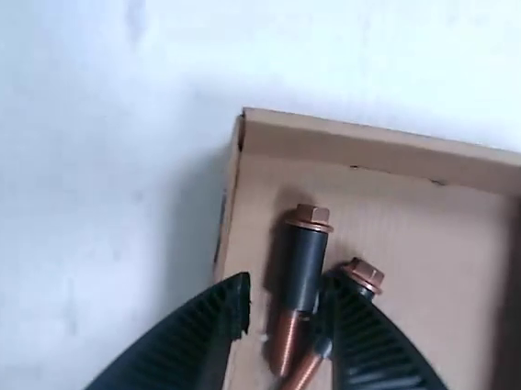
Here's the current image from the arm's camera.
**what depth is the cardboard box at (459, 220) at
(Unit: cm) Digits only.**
18.8

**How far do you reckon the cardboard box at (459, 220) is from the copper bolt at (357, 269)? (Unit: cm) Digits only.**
5.2

